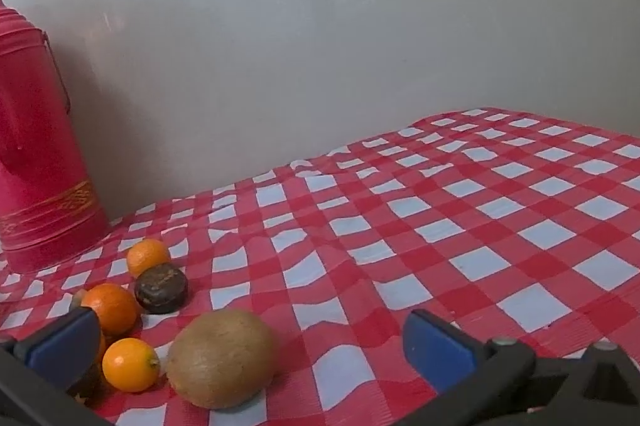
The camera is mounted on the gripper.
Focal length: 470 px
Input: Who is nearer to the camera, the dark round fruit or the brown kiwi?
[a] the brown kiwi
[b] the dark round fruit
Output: a
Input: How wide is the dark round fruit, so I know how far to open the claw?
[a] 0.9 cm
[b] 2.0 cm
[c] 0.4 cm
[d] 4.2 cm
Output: d
